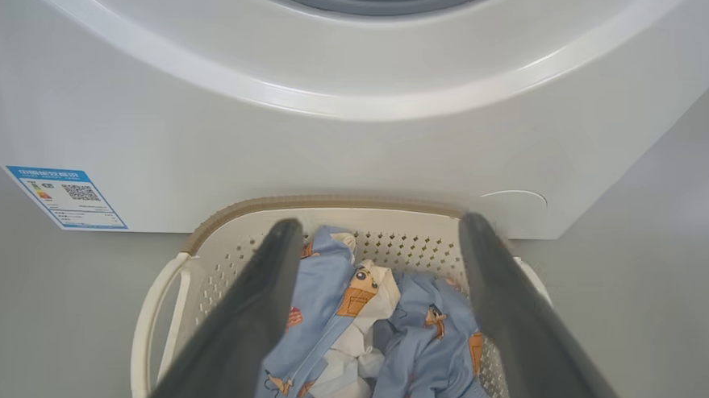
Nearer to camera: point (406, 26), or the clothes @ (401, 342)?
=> Point (406, 26).
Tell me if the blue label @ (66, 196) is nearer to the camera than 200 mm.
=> No.
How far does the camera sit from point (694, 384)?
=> 433 mm.
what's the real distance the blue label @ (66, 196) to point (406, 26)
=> 339 mm.
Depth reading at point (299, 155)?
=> 340 mm.
